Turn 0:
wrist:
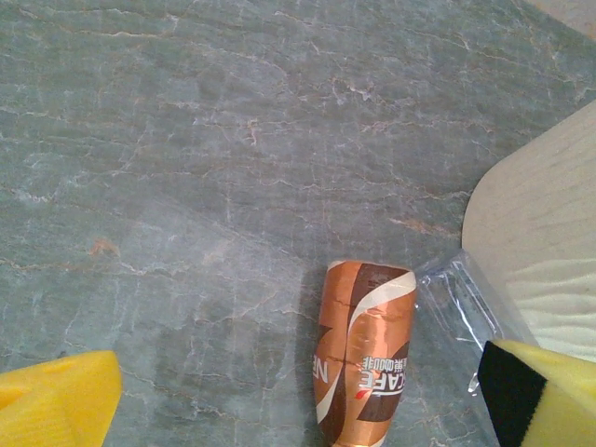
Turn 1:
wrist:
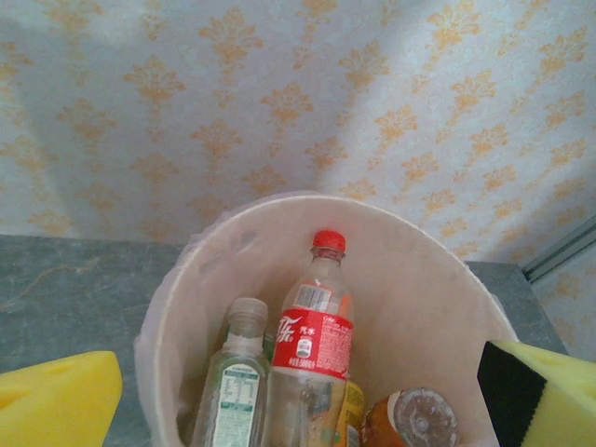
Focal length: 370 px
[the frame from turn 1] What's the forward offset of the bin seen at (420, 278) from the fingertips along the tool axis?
0.218 m

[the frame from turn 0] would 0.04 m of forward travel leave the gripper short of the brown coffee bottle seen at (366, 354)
yes

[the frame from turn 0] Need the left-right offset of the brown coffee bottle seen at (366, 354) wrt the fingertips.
right by 0.040 m

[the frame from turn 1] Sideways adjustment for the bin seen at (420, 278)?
right by 0.114 m

